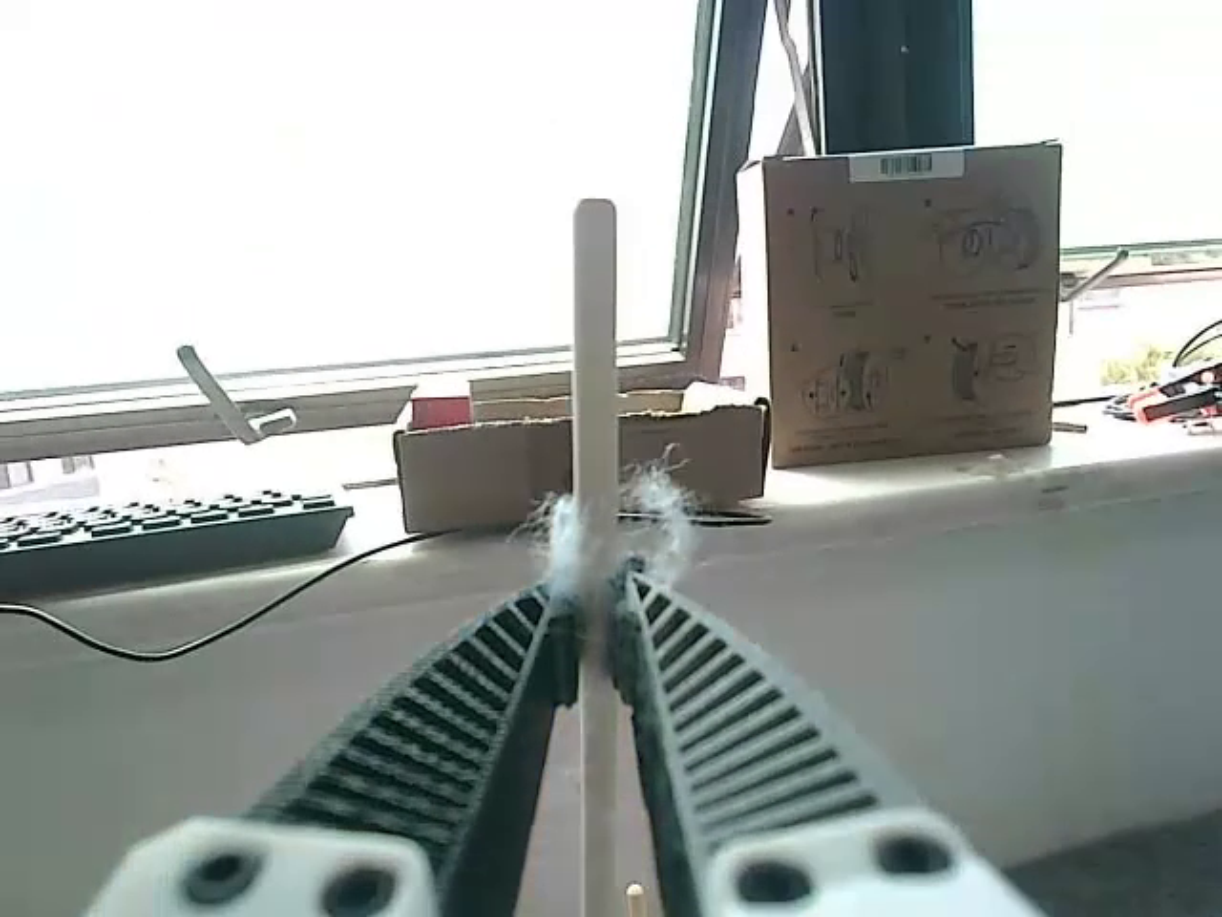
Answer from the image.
Question: Camera distance of the barcode-labelled box? Tell me briefly.
Answer: The barcode-labelled box has a depth from the camera of 0.530 meters.

Question: Planning a pinch grasp on the barcode-labelled box: how wide is it? Tell me briefly.
Answer: In reality, the barcode-labelled box is 0.183 meters wide.

